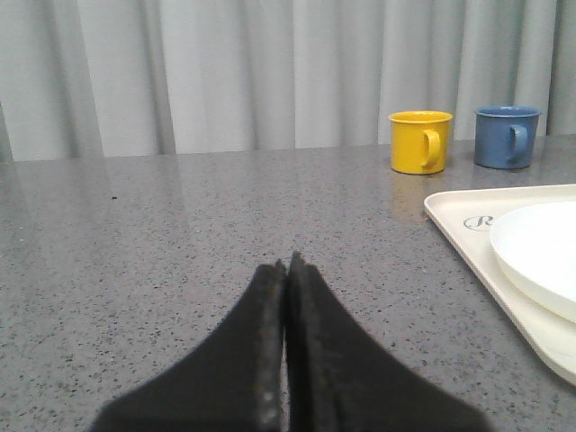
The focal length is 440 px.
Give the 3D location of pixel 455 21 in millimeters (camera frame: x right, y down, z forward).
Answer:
(252, -264, 671)

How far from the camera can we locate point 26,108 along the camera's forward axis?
690 millimetres

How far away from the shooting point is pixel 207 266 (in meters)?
0.351

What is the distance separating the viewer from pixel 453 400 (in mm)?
63

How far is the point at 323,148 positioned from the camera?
2.342 ft

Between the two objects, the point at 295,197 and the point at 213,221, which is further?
the point at 295,197

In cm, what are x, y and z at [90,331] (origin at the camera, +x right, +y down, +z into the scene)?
(-12.5, 8.5, 28.1)

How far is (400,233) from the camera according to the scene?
0.390 m

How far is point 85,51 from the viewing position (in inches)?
26.57

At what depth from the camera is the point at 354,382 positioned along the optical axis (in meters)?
0.067

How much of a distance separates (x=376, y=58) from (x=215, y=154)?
0.295 metres

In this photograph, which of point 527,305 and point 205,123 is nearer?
point 527,305

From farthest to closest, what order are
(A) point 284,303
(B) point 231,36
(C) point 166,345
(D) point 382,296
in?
(B) point 231,36
(D) point 382,296
(C) point 166,345
(A) point 284,303

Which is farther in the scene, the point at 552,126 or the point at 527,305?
the point at 552,126

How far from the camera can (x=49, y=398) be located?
0.229 metres

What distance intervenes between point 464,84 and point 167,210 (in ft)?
1.609

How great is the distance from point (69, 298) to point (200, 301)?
97mm

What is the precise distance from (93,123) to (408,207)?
1.741 feet

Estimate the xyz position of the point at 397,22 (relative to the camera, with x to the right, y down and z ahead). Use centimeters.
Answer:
(16.2, -25.8, 66.2)

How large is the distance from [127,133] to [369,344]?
0.705 metres

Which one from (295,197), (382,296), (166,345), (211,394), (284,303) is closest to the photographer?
(211,394)

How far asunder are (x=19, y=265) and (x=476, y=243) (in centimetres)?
38.0

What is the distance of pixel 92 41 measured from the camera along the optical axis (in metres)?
0.667
